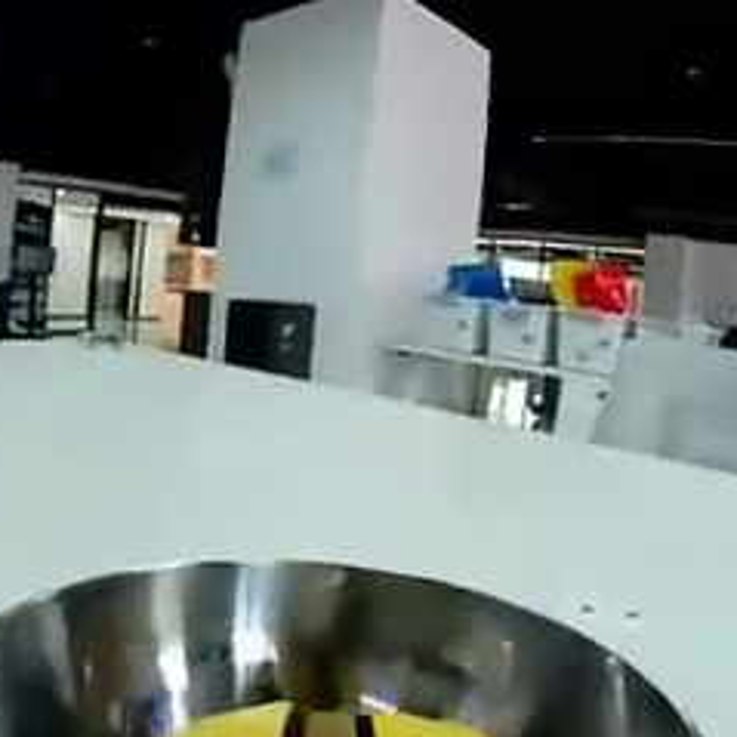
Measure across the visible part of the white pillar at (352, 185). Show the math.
Actual span ~ 142.8 cm
Endpoints: (224, 176), (482, 196)
Span in the image = sqrt((482 - 224)**2 + (196 - 176)**2) = 259 px
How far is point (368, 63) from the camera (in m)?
2.79
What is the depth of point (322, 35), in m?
2.97
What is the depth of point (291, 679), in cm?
20.5
